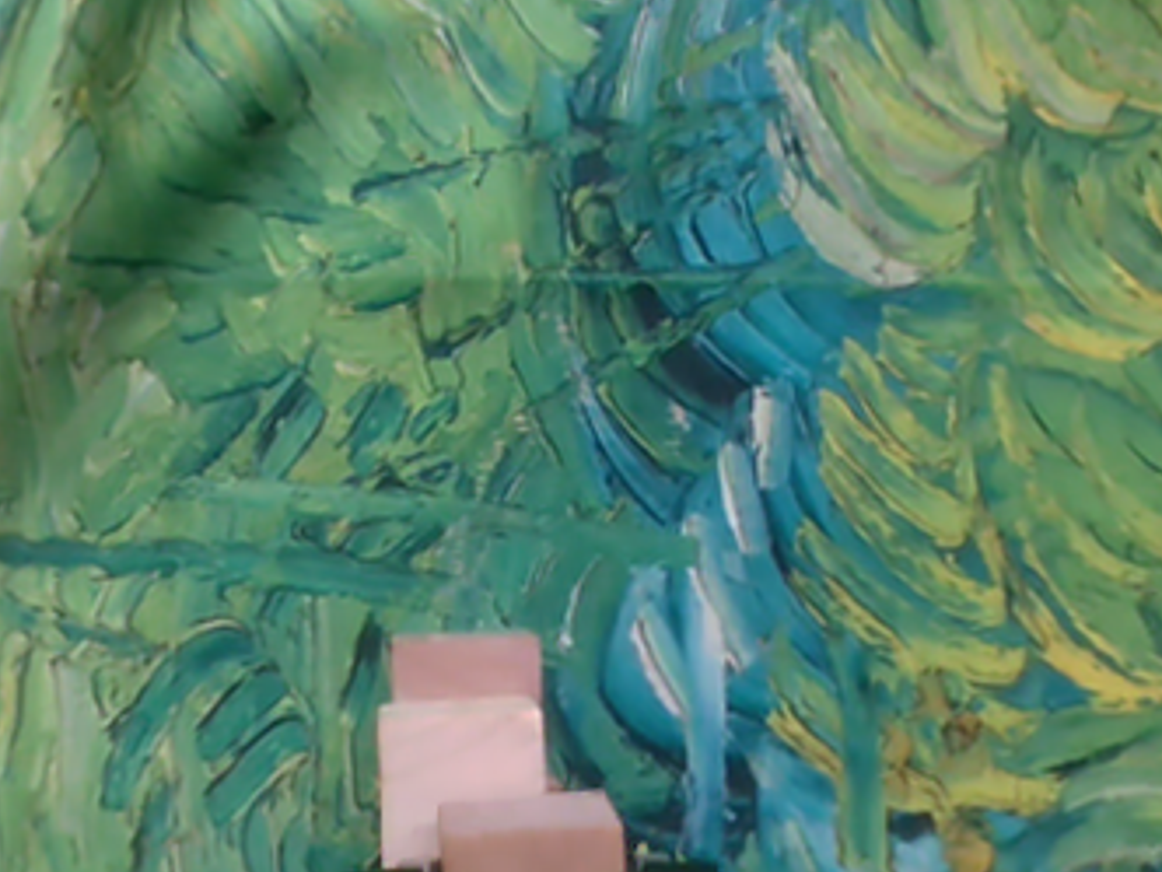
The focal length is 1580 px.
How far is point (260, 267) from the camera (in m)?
0.345
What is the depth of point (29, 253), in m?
0.319
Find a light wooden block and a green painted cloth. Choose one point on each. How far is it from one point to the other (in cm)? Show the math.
Light wooden block: at (467, 663), depth ≈ 31.7 cm
Green painted cloth: at (754, 260), depth ≈ 35.7 cm
Difference across the image ≈ 10.6 cm
Depth difference = 35.7 - 31.7 = 4.0 cm
Distance = √(difference across the image² + depth difference²) = √(10.6² + 4.0²) = 11.3 cm
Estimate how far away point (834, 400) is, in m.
0.357
